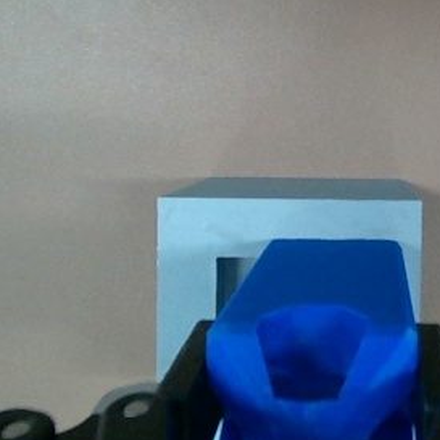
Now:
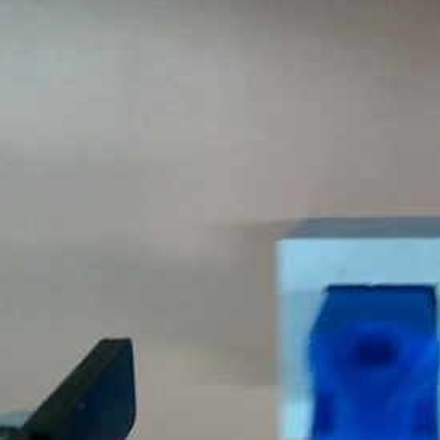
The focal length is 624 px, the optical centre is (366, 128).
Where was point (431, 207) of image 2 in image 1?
[359, 171]
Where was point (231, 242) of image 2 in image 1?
[109, 205]
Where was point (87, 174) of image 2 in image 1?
out of view
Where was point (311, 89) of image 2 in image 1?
[219, 20]
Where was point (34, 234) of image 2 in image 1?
out of view
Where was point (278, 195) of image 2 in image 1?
[170, 149]
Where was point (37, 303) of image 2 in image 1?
out of view
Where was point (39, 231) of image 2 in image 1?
out of view
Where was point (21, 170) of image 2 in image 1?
out of view
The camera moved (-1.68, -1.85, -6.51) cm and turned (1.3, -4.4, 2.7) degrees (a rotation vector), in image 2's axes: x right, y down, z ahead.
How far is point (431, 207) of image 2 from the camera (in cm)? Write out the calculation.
Match in image 1: (359, 171)
Lens distortion: small
Corrected for the turn = (359, 171) rotated by (-1.3, 4.4, -2.7) degrees = (409, 185)
Parallax in x = 409 - 431 = -22 px
Pixels from centre = 409 - 366 = 43 px
Depth = (focal length · move right - pixels from centre · move ahead) / parallax = (624 · (-1.68) - 43 · (-6.51)) / (-22) = (-1048.32 - (-279.93)) / (-22) = -768.39 / (-22) = 34.9 cm
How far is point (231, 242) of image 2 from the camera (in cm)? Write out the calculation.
Match in image 1: (109, 205)
Lens distortion: small
Corrected for the turn = (109, 205) rotated by (-1.3, 4.4, -2.7) degrees = (167, 228)
Parallax in x = 167 - 231 = -64 px
Pixels from centre = 167 - 366 = -199 px
Depth = (focal length · move right - pixels from centre · move ahead) / parallax = (624 · (-1.68) - (-199) · (-6.51)) / (-64) = (-1048.32 - 1295.49) / (-64) = -2343.81 / (-64) = 36.6 cm
